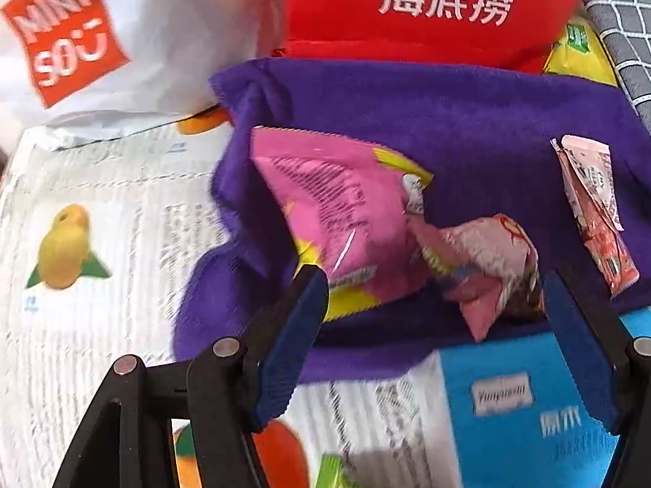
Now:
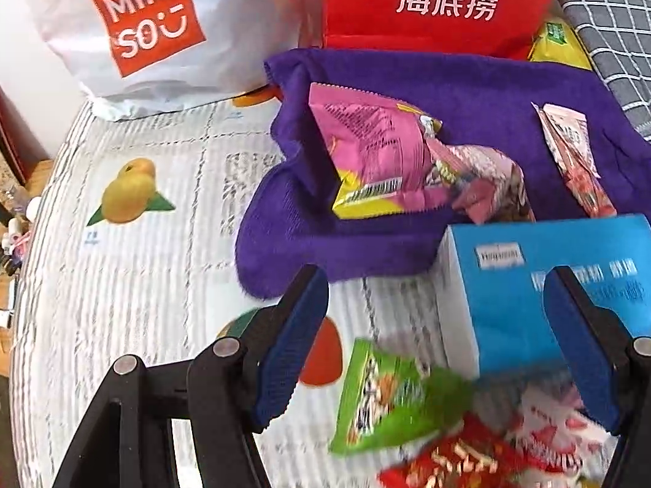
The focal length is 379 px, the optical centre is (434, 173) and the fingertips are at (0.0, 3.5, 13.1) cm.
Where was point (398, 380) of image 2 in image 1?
out of view
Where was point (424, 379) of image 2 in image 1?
out of view
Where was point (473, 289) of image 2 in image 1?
[465, 441]
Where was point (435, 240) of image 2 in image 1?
[420, 352]
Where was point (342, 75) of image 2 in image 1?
[309, 96]
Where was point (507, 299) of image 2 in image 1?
[506, 449]
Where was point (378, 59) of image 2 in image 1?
[355, 73]
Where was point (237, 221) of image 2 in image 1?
[177, 301]
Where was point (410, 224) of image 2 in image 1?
[387, 328]
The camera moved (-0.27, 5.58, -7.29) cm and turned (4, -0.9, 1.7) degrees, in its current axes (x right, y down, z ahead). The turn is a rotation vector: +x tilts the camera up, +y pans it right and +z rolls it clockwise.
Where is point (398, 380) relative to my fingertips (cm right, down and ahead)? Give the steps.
In image 1: out of view, so can't triangulate
Depth ≈ 16.4 cm
Right of the camera ≈ -1.7 cm
Down from the camera ≈ 10.1 cm
From the fingertips = (right, down, depth) − fingertips = (-1.7, 10.1, 16.4) − (0.0, 3.5, 13.1) = (-1.7, 6.6, 3.3) cm
Between the fingers? no
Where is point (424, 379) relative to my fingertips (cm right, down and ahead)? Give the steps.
In image 1: out of view, so can't triangulate
Depth ≈ 15.6 cm
Right of the camera ≈ -0.5 cm
Down from the camera ≈ 9.5 cm
From the fingertips = (right, down, depth) − fingertips = (-0.5, 9.5, 15.6) − (0.0, 3.5, 13.1) = (-0.5, 6.0, 2.5) cm
Between the fingers? no
